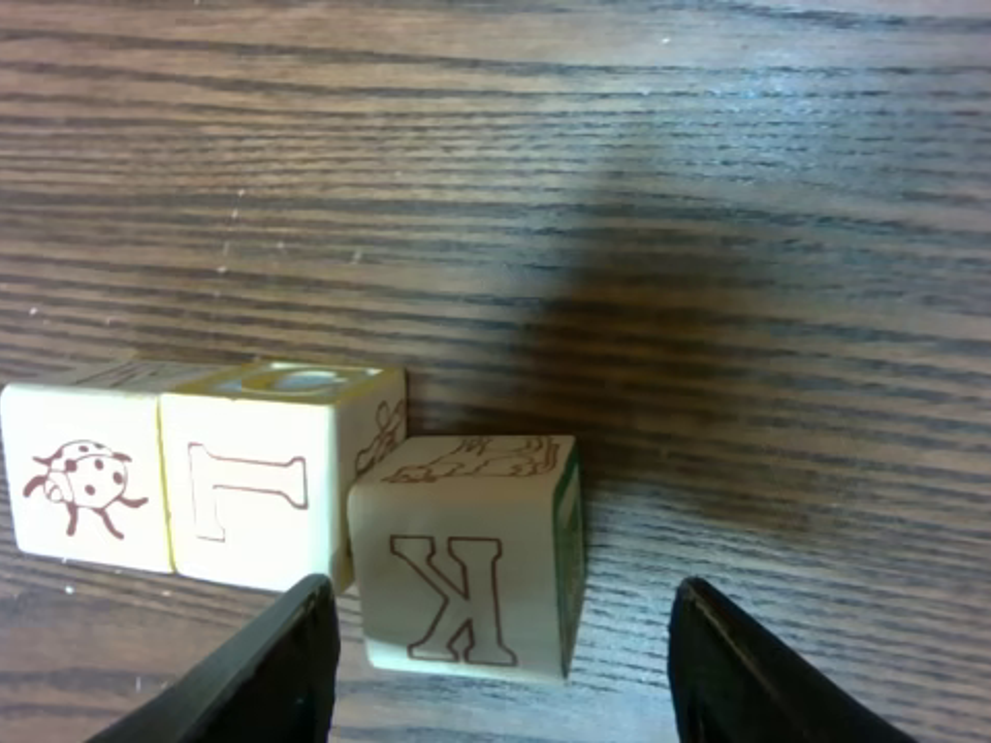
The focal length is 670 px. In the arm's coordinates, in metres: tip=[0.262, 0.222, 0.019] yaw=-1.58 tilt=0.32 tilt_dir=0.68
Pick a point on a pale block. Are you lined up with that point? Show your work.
Pale block: at (81, 444)
Where the gripper would land: (498, 614)
Gap right in the image ~ -0.067 m
Gap up in the image ~ 0.020 m
Image right, in the arm's axes = (cos(yaw), sin(yaw)) = (cos(-1.58), sin(-1.58)) = (-0.009, -1.000)
Image up, in the arm's axes = (-sin(yaw), cos(yaw)) = (1.000, -0.009)
Move = gap right * image right + gap up * image up = -0.067 * (-0.009, -1.000) + 0.020 * (1.000, -0.009) = (0.021, 0.067) m
Target = tip + move = (0.262, 0.222) + (0.021, 0.067) = (0.283, 0.289) m
Length of the move = sqrt(0.021**2 + 0.067**2) = 0.070 m
Lined up (within 0.02 m)? 0.070 >= 0.02, so no
